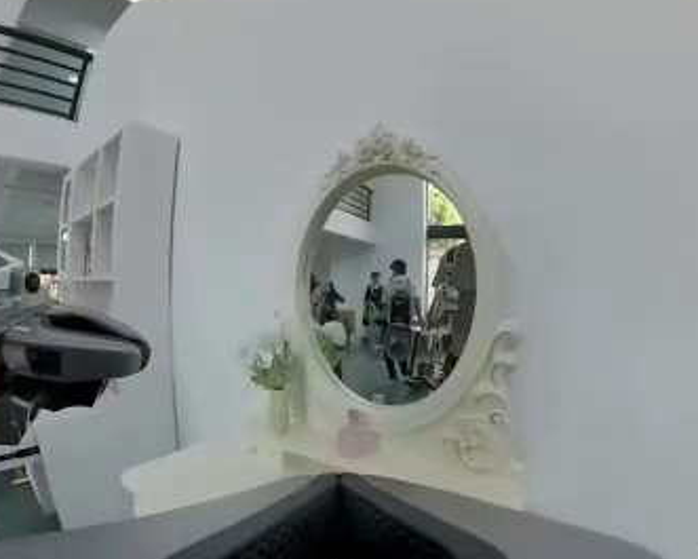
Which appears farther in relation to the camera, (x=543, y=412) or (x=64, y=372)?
(x=543, y=412)

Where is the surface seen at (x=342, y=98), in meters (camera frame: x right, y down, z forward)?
(-0.016, -0.507, 0.835)

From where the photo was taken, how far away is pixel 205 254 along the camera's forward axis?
3.752 feet

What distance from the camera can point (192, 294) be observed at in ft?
3.90

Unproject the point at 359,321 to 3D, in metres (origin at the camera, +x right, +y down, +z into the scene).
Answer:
(0.027, 0.108, 0.803)

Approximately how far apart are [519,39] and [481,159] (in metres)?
0.33

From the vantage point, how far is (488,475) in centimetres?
57.6

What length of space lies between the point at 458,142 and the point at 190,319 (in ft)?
3.70

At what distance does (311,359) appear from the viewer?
33.08 inches

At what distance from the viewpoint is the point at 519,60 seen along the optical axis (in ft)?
2.00

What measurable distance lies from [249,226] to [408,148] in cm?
56.3

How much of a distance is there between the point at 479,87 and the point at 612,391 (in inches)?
27.74

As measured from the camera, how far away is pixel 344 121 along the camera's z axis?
0.83 meters

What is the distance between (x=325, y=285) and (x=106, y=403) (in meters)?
1.06

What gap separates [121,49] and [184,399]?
2767mm

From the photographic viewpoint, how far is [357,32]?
821mm

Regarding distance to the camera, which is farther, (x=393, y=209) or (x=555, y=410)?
(x=393, y=209)

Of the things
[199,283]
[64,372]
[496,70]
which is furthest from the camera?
[199,283]

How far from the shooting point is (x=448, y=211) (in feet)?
2.27

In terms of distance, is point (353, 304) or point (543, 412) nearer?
point (543, 412)

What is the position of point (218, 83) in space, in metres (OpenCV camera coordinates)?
(-0.530, -0.817, 1.162)

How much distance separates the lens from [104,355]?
0.19m

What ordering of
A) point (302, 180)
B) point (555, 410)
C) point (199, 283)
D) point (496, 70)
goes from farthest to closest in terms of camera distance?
point (199, 283) > point (302, 180) > point (496, 70) > point (555, 410)
